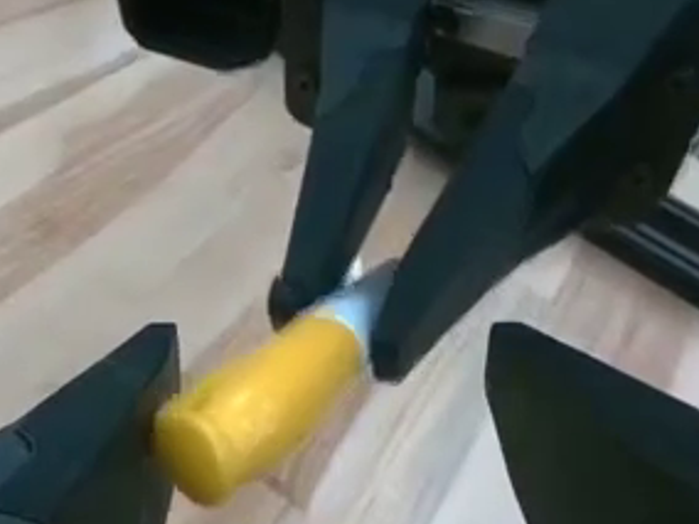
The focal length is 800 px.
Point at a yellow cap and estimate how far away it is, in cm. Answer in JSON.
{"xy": [242, 419], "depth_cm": 9.0}
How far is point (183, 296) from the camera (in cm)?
41.0
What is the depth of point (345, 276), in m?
0.13
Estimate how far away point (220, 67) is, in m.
0.20
